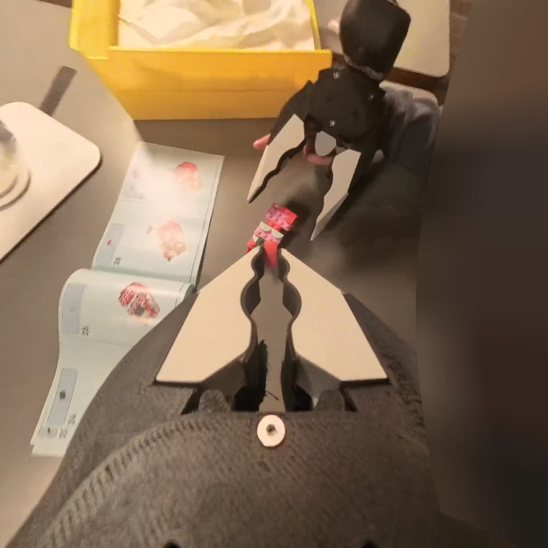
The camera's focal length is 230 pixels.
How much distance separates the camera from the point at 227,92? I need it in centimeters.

It's roughly 30.5 centimeters from the lens.

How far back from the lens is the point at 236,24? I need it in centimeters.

It's 28.1 centimeters away.

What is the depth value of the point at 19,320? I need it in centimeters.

The depth is 26.2 centimeters.

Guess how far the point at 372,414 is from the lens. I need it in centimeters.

The camera is 5.7 centimeters from the point at 372,414.

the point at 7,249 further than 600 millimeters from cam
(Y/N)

N

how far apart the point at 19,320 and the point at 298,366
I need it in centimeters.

Close to 35.4 centimeters.

